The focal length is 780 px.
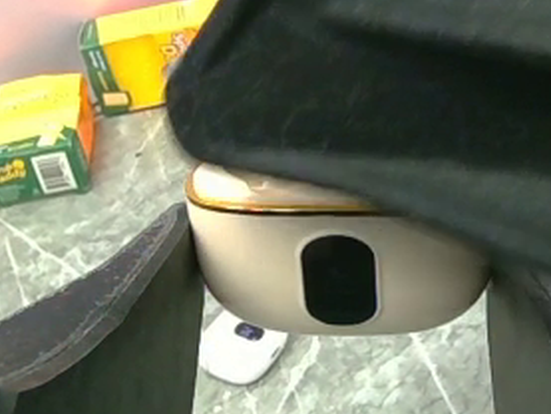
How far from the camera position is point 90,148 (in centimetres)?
68.8

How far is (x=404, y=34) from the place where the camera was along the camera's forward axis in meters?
0.083

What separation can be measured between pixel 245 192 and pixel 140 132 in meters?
0.596

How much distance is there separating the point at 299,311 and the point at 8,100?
605 millimetres

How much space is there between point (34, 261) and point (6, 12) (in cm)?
24.3

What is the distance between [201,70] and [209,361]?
395 mm

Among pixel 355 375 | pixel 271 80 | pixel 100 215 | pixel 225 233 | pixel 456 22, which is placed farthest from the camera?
pixel 100 215

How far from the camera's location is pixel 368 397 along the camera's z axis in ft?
1.503

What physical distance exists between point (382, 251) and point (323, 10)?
0.050 m

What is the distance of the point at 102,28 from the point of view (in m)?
0.718

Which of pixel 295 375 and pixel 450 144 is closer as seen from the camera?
pixel 450 144

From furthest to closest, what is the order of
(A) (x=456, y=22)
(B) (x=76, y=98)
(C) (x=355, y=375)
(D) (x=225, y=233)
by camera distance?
1. (B) (x=76, y=98)
2. (C) (x=355, y=375)
3. (D) (x=225, y=233)
4. (A) (x=456, y=22)

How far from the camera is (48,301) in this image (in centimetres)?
10.5

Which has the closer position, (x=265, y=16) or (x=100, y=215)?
(x=265, y=16)

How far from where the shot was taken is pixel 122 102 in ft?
2.394

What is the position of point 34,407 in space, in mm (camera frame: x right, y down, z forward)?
(-21, 17, 73)

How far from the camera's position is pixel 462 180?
0.293 feet

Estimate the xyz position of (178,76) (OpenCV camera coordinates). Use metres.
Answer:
(-0.013, -0.017, 0.104)

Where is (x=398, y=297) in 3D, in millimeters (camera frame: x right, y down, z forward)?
(21, 15, 131)

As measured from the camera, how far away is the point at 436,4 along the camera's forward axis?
0.079 meters

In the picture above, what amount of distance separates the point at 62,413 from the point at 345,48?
4.8cm

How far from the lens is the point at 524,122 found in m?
0.083
